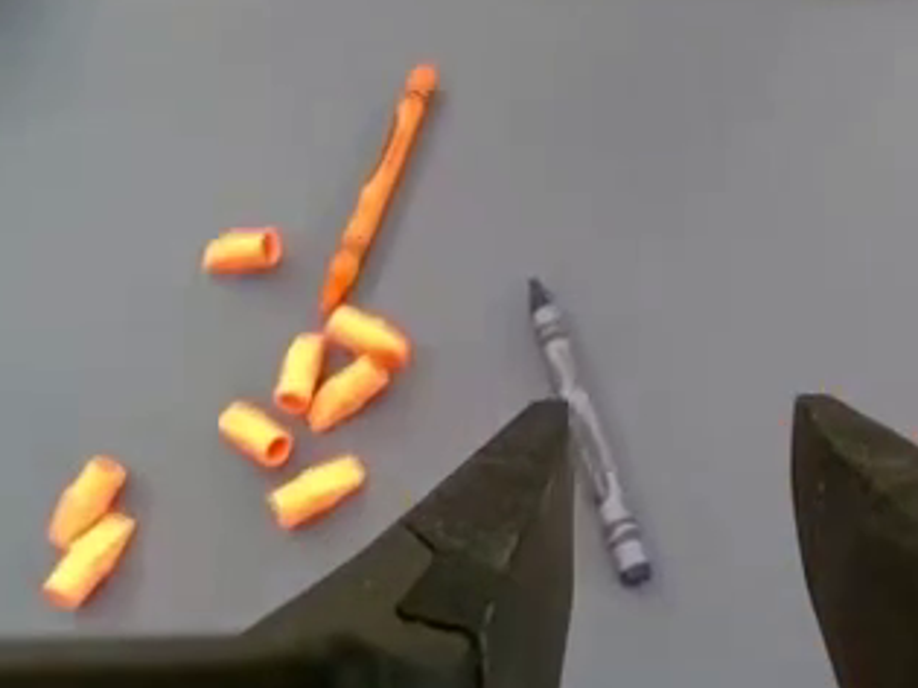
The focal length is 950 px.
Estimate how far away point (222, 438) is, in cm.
26.8
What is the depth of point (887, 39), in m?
0.324
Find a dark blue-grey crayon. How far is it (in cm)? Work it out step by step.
Position in the image: (595, 459)
Edge pixels: (530, 280), (639, 585)
Apparent span = sqrt((639 - 530)^2 + (585 - 280)^2) = 324 px
Actual span: about 9.3 cm
Distance from the camera = focal length * actual span / apparent span = 950 * 9.3 / 324 = 27.3 cm
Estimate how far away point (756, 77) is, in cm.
31.9
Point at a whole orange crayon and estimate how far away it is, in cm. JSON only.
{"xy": [421, 83], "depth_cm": 31.9}
